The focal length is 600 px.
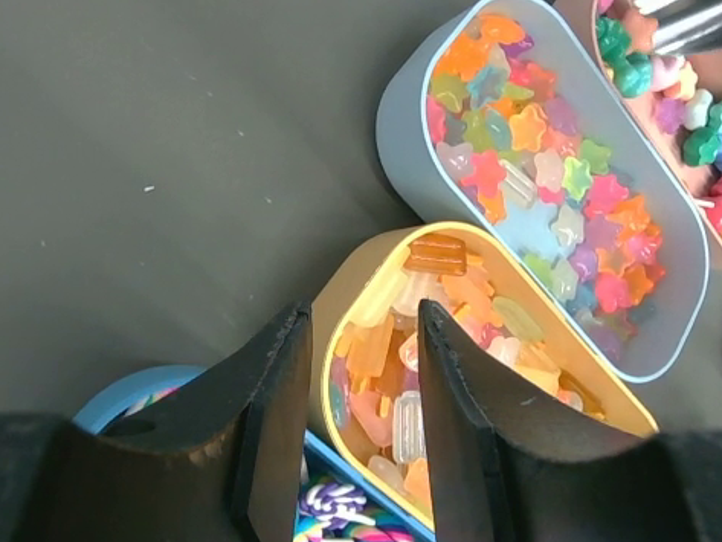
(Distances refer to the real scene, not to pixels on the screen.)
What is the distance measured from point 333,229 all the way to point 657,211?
0.179 m

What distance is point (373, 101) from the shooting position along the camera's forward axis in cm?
25.7

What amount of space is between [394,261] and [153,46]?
11.9cm

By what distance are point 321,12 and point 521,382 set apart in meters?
0.200

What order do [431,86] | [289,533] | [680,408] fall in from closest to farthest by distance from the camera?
[289,533] < [431,86] < [680,408]

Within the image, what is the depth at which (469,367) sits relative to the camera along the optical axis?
10.1cm

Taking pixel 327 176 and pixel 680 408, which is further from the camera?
pixel 680 408

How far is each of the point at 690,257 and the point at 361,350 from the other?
19.1 cm

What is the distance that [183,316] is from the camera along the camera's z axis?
21.8 cm

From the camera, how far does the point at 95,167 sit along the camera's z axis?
0.203m

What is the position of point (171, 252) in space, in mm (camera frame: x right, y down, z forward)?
(-69, -7, 216)

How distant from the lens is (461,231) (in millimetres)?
229

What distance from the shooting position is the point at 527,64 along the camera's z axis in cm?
26.9

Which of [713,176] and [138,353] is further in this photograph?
[713,176]

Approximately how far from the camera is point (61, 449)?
3.4 centimetres

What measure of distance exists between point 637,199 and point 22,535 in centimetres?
32.5

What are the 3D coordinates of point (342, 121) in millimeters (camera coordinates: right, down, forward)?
(-8, -63, 249)

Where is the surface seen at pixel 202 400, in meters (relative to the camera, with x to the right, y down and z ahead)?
(-0.023, 0.018, 0.086)

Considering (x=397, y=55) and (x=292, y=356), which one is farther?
(x=397, y=55)

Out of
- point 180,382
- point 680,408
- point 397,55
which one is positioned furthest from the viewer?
point 680,408

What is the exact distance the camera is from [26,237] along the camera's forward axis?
0.193m

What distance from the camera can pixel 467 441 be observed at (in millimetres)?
69

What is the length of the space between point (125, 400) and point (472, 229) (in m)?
0.135
